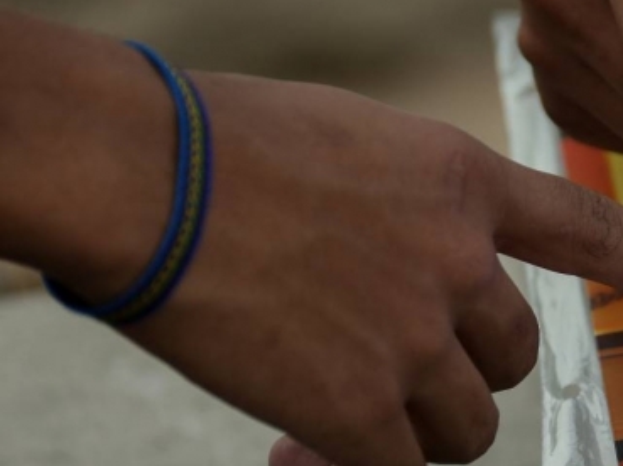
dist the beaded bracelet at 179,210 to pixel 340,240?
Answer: Roughly 43 millimeters.
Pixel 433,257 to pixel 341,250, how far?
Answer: Roughly 24 millimeters.
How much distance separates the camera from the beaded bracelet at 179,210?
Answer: Roughly 502 millimeters.
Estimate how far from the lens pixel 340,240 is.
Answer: Roughly 523 millimeters.
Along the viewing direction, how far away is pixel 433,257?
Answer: Roughly 532 millimeters.
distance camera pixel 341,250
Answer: Roughly 523 millimeters.
